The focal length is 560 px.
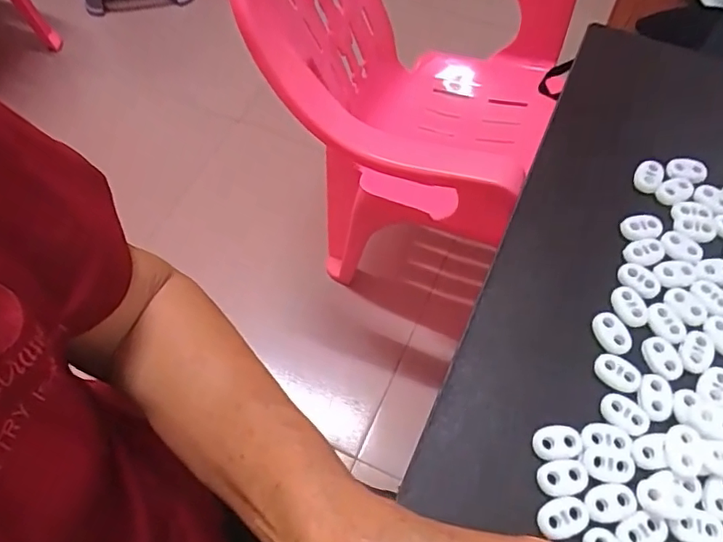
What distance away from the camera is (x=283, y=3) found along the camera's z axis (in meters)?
0.749

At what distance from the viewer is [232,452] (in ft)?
0.791

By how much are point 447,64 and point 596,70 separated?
0.639 meters

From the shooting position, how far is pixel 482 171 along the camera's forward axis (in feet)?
2.152

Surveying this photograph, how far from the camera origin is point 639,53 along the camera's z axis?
1.462ft

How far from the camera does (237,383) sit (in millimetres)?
264

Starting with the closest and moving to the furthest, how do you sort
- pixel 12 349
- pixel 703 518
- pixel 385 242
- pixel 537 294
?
pixel 12 349 → pixel 703 518 → pixel 537 294 → pixel 385 242

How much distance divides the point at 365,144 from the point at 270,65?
5.86 inches

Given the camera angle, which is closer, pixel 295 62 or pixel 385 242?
pixel 295 62

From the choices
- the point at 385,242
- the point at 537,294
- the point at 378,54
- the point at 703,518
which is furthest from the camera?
the point at 385,242

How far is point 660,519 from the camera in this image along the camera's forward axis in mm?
244

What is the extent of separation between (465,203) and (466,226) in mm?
86

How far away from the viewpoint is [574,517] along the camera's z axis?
0.813 feet

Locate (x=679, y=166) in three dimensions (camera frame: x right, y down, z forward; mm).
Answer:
(192, -64, 339)

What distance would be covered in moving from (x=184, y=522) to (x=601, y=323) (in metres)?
0.271

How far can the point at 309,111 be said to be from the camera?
0.699m

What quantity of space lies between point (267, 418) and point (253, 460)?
0.066ft

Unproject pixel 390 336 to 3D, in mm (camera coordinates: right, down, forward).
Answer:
(57, 128, 1106)

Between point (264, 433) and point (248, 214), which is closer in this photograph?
point (264, 433)

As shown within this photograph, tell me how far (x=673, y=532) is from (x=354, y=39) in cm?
86.5

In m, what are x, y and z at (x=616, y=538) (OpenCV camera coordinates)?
(0.110, 0.115, 0.242)

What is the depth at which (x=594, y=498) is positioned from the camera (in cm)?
25.0

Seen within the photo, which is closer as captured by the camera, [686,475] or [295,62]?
[686,475]
